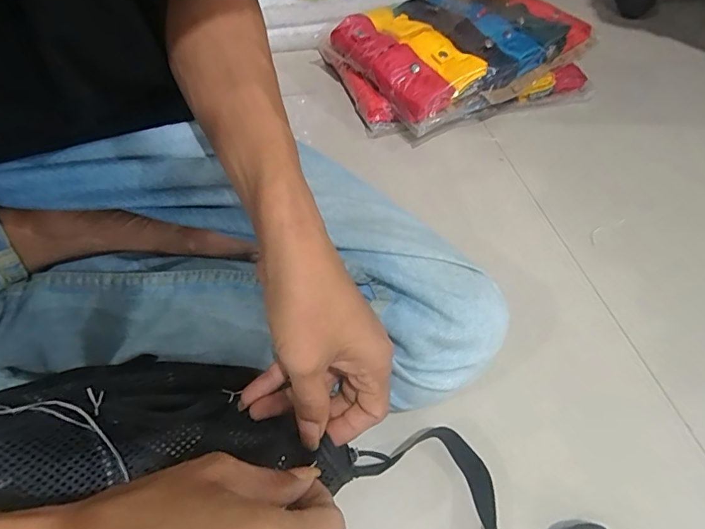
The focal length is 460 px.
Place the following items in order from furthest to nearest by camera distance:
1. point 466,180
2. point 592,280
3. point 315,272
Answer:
point 466,180, point 592,280, point 315,272

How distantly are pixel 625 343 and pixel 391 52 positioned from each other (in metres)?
0.409

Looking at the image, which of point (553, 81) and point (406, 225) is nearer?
point (406, 225)

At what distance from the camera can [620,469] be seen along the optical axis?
34.9 centimetres

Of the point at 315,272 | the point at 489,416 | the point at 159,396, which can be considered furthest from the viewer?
the point at 489,416

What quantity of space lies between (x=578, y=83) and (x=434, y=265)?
0.502 meters

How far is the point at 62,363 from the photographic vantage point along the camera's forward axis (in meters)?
0.329

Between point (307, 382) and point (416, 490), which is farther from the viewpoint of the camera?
point (416, 490)

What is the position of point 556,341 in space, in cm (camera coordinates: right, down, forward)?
(18.0, 6.8, 41.0)

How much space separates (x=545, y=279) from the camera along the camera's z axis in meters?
0.452

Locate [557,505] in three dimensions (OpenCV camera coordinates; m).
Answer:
(0.146, 0.172, 0.329)

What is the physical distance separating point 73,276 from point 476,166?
436 millimetres

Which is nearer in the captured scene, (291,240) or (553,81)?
(291,240)

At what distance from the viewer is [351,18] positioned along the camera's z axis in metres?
0.608

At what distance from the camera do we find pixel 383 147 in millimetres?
568

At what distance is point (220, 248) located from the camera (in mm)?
352

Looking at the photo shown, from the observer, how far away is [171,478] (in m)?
0.201

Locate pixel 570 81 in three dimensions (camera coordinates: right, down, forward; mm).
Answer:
(301, -252, 643)

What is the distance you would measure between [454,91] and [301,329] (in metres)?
0.403

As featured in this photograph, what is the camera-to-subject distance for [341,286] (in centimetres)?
25.0

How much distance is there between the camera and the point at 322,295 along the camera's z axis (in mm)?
241

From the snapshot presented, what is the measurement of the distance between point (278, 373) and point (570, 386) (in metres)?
0.250

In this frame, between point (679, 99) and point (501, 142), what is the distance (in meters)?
0.354
